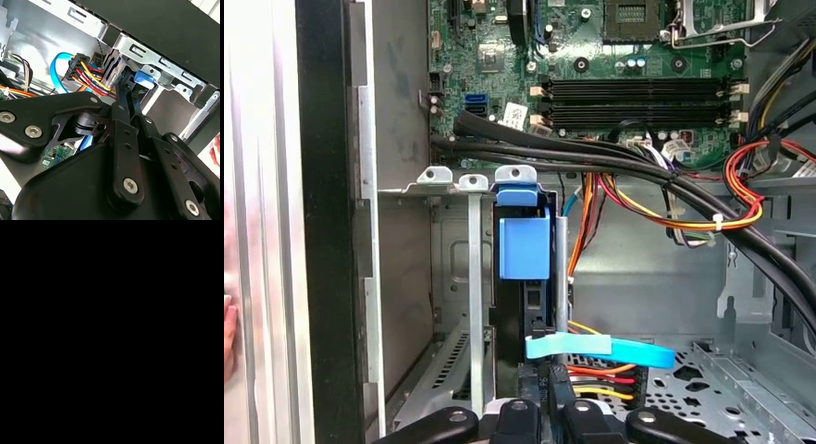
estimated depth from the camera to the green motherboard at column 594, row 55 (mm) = 282
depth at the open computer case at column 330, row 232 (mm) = 141
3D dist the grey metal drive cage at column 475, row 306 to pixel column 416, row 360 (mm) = 122
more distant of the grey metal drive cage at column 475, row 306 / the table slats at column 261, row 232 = table slats
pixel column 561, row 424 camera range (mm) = 110
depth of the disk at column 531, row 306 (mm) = 162
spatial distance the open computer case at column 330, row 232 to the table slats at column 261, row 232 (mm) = 241
